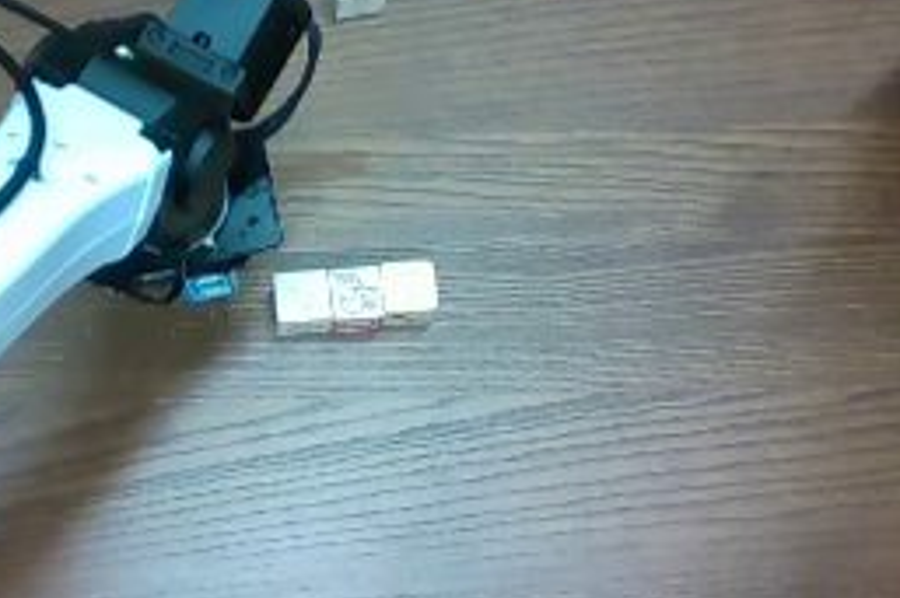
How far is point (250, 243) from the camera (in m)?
0.793
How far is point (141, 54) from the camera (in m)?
0.636
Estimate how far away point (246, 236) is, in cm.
79.4
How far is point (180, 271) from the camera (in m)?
0.797
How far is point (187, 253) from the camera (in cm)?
78.1
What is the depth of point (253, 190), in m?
0.800
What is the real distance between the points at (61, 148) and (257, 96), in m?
0.163
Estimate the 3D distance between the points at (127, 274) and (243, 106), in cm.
12.7
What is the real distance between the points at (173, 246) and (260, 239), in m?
0.054
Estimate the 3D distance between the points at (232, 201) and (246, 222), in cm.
1.3
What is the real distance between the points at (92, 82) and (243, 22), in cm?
10.3
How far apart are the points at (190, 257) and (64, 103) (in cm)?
20.9
